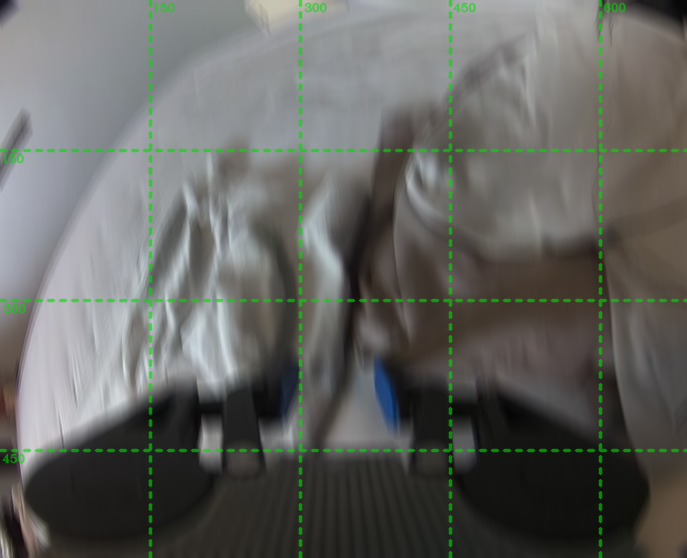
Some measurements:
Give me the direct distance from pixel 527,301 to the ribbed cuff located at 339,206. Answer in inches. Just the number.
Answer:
5.1
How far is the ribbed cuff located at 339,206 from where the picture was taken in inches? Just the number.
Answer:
8.1
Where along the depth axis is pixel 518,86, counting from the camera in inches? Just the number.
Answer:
7.2
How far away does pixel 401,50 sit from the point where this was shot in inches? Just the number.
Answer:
11.5
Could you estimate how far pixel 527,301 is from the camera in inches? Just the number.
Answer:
5.2
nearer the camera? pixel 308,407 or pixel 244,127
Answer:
pixel 308,407
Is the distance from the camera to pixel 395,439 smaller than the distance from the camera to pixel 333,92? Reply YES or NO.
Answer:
YES
